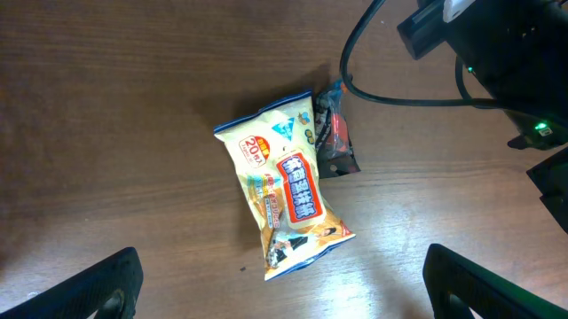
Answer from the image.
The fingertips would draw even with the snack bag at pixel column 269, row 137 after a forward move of 10.4 inches.
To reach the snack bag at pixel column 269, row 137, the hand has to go left.
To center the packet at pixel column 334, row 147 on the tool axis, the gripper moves 2.5 inches to the right and 3.2 inches down.
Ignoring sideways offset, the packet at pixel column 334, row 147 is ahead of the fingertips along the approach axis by 11.0 inches.
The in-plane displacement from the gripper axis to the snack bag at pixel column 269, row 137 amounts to 0.8 inches to the left and 2.4 inches down.
